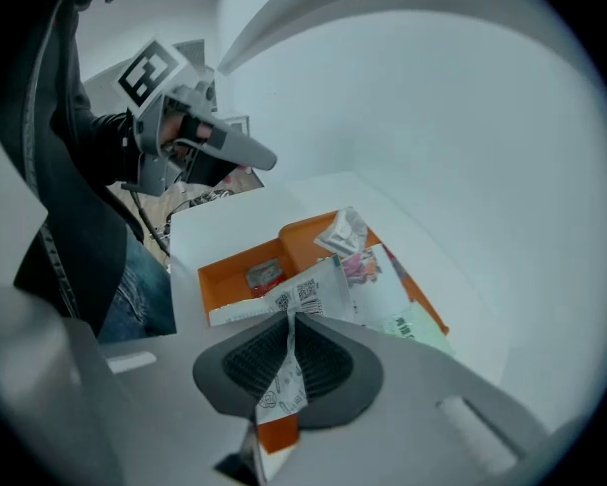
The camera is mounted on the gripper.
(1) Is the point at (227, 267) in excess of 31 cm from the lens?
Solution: No.
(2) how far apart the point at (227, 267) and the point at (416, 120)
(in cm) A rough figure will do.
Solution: 55 cm
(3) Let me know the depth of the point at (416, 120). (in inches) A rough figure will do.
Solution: Close to 11 in.
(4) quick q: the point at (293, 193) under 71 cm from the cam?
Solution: Yes.
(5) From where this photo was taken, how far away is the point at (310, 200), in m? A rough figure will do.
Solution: I'd estimate 0.39 m.
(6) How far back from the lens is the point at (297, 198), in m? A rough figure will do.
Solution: I'd say 0.39 m.
